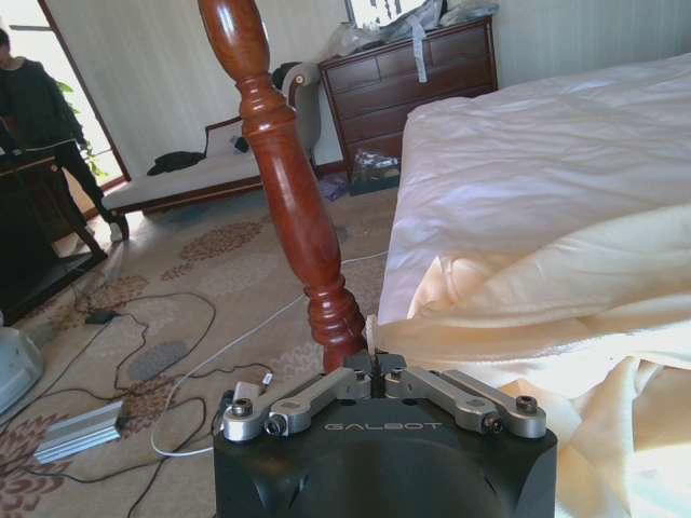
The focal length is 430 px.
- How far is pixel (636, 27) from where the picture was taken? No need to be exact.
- roughly 10 ft
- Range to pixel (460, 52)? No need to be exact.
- roughly 9 ft
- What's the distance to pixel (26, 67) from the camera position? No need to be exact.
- roughly 10 ft
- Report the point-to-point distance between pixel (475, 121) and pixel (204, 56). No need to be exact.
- roughly 10 ft
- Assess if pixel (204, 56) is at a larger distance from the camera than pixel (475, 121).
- yes
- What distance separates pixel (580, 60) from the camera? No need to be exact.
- roughly 10 ft
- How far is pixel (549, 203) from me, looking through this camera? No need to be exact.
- roughly 2 ft
